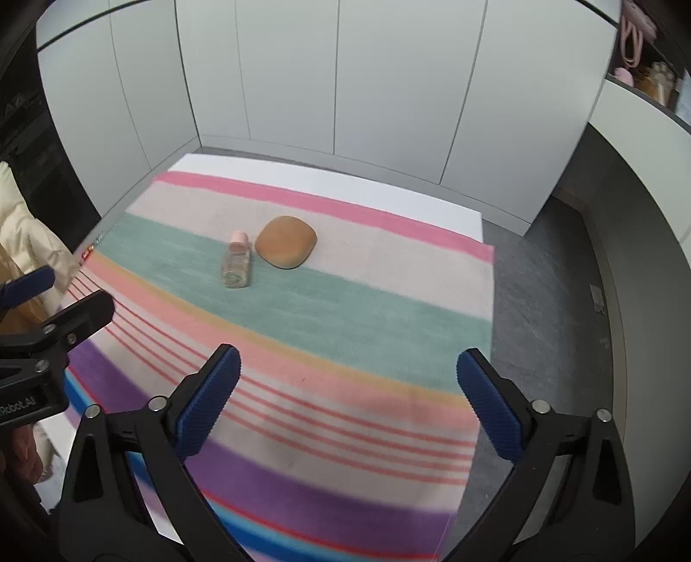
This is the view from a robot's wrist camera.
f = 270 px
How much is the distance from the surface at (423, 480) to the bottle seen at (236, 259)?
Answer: 27.4 cm
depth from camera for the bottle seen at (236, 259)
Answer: 26.0 cm
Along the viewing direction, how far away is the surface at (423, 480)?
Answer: 16.0 cm
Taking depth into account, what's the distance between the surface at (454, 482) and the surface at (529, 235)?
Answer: 117.1 cm
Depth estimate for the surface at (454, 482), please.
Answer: 15.7 cm
